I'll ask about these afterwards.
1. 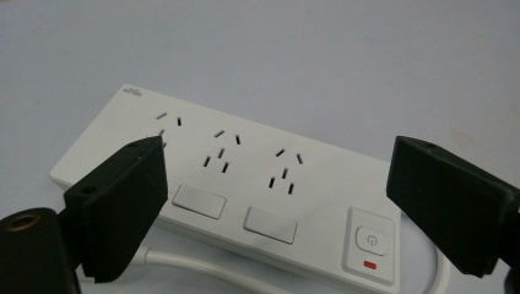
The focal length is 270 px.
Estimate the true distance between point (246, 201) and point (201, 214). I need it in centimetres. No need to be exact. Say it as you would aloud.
Three centimetres.
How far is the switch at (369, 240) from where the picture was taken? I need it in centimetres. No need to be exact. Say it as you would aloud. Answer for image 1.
Fifteen centimetres.
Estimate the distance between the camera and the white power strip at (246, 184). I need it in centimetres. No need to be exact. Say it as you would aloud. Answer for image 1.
Seventeen centimetres.
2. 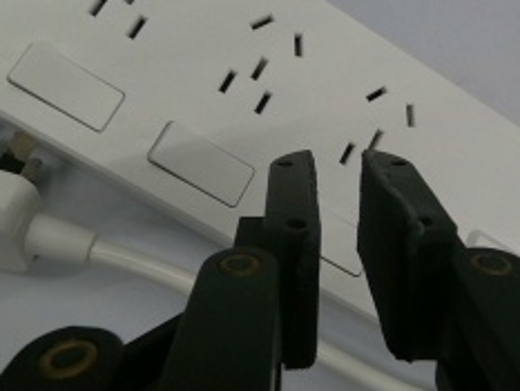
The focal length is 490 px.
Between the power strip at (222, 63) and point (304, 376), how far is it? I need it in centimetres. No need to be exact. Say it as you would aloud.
Eleven centimetres.
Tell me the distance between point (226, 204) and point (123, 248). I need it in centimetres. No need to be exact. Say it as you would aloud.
Three centimetres.
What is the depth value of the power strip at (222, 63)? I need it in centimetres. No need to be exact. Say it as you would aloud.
Fifteen centimetres.
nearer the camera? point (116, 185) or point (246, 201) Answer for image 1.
Point (116, 185).
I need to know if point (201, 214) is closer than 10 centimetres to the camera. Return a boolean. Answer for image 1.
False
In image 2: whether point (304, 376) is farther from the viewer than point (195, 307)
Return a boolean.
True
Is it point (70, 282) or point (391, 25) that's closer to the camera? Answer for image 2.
Point (70, 282).
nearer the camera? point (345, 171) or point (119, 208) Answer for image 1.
Point (119, 208).
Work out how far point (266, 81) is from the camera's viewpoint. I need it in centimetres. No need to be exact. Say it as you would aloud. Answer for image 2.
Fifteen centimetres.
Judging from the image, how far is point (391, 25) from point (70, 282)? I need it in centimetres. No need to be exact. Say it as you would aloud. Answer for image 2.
Fifteen centimetres.
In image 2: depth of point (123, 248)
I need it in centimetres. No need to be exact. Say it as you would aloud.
Fifteen centimetres.
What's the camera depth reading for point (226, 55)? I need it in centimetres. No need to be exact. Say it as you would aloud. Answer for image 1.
Twenty-seven centimetres.
